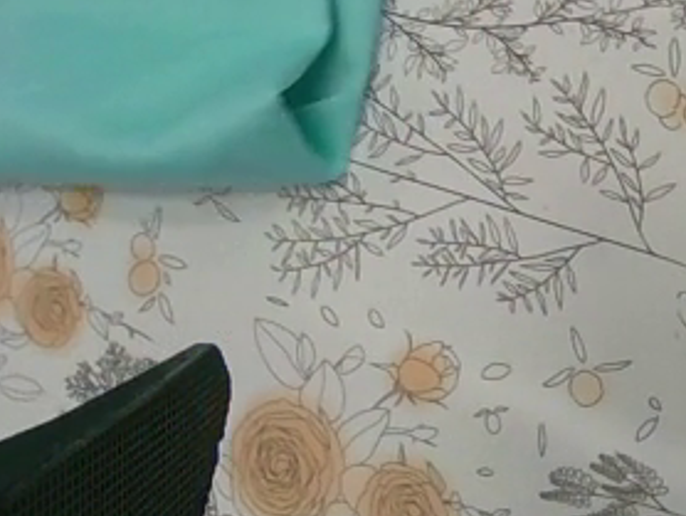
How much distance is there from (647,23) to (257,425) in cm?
16.3

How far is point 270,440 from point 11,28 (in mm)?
153

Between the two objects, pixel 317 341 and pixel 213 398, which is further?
pixel 317 341

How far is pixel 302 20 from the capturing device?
0.271 m

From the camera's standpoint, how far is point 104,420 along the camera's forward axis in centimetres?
11.5

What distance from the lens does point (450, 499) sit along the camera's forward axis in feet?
0.870

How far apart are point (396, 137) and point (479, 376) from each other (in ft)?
0.235

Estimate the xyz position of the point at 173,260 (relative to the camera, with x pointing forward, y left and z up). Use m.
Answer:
(0.319, 0.052, -0.001)

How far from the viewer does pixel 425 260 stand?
27.1cm

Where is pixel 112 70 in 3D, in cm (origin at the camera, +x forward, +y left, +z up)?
(30.3, 6.7, 5.6)

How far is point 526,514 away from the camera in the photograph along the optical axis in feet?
0.830

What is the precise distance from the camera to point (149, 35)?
0.972 feet

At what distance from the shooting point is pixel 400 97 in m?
0.277

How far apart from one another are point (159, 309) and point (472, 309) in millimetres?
110

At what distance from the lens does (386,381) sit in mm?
277

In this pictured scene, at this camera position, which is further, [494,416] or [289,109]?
[289,109]

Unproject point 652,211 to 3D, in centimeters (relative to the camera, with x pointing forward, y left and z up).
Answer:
(23.7, -7.8, 1.2)

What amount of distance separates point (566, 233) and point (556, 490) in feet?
0.220

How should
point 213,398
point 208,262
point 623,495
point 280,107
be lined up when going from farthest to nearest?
point 208,262 > point 280,107 > point 623,495 > point 213,398

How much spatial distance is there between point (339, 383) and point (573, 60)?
0.372 feet

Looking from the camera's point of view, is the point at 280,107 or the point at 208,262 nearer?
the point at 280,107

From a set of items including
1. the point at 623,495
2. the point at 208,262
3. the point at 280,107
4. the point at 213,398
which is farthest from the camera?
the point at 208,262

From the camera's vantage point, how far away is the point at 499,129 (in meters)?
0.260
